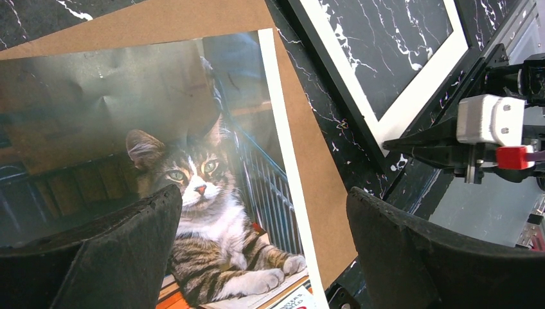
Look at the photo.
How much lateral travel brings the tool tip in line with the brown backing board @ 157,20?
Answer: 9.9cm left
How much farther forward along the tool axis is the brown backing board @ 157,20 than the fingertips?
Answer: 17.6cm
